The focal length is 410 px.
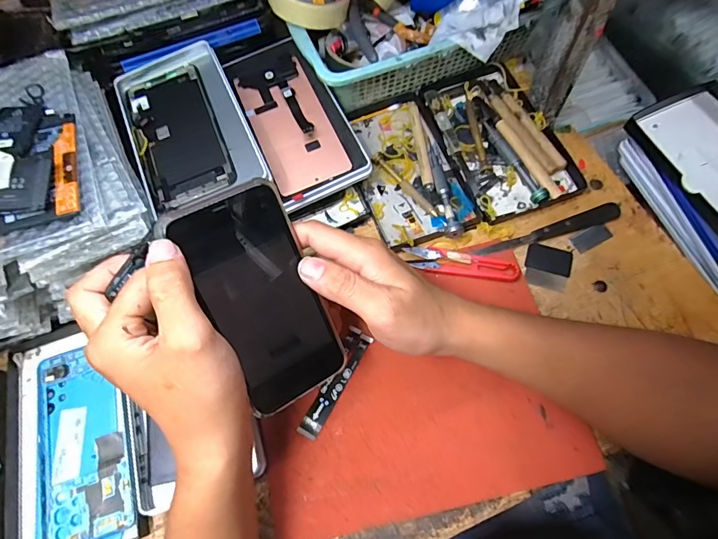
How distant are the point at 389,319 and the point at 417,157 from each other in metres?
0.23

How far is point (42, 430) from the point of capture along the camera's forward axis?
13.83 inches

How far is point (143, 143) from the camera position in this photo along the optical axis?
1.209ft

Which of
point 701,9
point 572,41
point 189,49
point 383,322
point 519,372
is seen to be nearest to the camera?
point 383,322

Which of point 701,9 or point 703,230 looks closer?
point 703,230

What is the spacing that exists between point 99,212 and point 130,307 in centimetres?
10.1

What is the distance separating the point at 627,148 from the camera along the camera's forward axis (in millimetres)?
435

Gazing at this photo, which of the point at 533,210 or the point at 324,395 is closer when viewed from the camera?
the point at 324,395

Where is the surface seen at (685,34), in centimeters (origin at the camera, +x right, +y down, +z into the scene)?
(45.2, -32.5, 57.9)

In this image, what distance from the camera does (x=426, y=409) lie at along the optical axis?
33.8cm

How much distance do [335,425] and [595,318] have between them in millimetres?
242

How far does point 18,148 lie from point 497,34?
1.337 ft

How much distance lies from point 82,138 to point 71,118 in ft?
0.05

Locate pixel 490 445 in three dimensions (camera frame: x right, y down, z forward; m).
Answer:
(0.103, 0.138, 0.325)

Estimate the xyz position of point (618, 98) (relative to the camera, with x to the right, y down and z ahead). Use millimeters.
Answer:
(344, -227, 554)

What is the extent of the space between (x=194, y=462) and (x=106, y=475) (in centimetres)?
17.0

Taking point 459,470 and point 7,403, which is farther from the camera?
point 7,403

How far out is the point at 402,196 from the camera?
0.42 metres

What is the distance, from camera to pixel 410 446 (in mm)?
330

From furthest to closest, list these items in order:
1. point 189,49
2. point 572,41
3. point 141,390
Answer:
point 189,49, point 572,41, point 141,390

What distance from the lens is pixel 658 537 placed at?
0.73 metres

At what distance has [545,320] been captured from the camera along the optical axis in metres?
0.30

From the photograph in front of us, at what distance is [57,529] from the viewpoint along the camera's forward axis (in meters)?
0.32
